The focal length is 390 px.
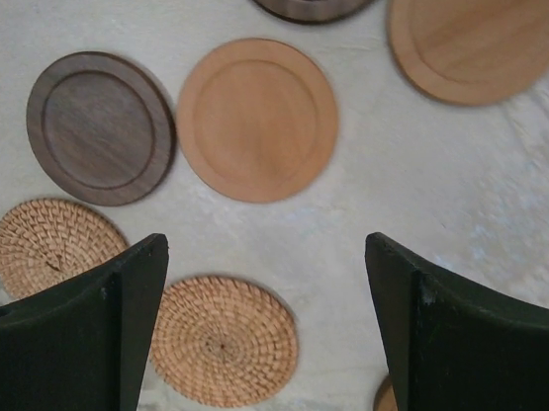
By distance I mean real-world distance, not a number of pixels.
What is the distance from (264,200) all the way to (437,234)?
105mm

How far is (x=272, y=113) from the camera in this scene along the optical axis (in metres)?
0.21

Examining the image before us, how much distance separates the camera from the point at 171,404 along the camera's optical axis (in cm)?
29.4

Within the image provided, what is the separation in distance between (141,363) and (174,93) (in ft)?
0.49

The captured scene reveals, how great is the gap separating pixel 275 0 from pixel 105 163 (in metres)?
0.13

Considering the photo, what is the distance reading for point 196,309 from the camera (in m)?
0.26

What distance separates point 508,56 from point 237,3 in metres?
0.14

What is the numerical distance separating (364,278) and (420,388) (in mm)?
148

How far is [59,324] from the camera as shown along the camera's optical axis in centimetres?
7.4

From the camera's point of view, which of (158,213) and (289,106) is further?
(158,213)

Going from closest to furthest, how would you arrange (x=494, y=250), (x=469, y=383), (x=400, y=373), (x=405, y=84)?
(x=469, y=383), (x=400, y=373), (x=405, y=84), (x=494, y=250)

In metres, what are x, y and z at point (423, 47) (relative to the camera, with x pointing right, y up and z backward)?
(0.075, 0.079, -0.194)

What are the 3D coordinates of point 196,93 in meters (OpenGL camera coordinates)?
(-0.043, 0.062, -0.212)

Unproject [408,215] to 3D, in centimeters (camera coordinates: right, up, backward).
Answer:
(7.9, -0.6, -23.0)

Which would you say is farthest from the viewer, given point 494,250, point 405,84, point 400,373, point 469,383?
point 494,250

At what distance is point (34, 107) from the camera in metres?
0.22

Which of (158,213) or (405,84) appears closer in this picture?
(405,84)

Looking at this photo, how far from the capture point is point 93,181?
9.19 inches

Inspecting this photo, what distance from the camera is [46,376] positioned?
6.9 centimetres

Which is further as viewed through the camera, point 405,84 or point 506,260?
point 506,260

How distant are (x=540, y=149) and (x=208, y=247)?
0.20 m

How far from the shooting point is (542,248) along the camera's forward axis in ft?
0.75

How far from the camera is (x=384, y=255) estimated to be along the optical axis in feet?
0.42
